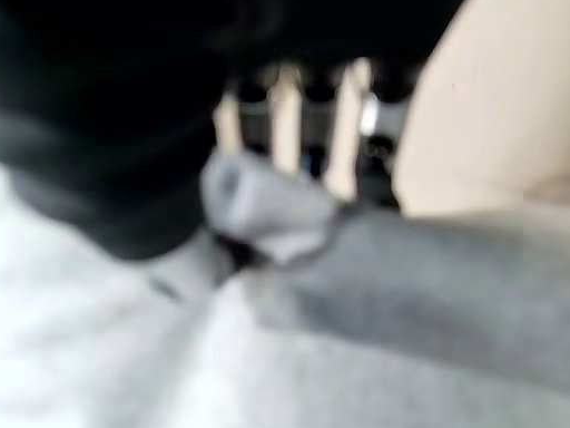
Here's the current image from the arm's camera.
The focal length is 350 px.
(1) Which is the far one, point (x=263, y=220) or point (x=354, y=48)?
Solution: point (x=263, y=220)
(2) From the camera, how far is point (x=61, y=232)? I need it in cm.
Solution: 10.8
(3) Which is the more faraway one, point (x=336, y=229) or point (x=365, y=194)?
Solution: point (x=365, y=194)
(4) Depth estimate for point (x=440, y=379), please. I need it in cm.
Solution: 8.8
(5) Is point (x=35, y=379) in excess of 20 cm from the lens?
Solution: no
(6) Let me check the distance from point (x=354, y=48) to point (x=61, y=232). I need it in cm.
Solution: 9.7
